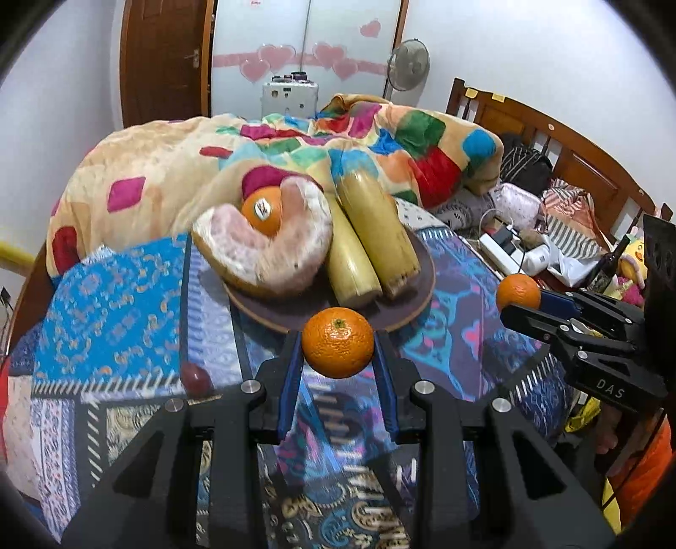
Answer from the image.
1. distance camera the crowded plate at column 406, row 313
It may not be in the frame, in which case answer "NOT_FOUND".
18.7 centimetres
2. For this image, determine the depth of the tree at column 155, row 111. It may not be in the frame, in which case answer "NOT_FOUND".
NOT_FOUND
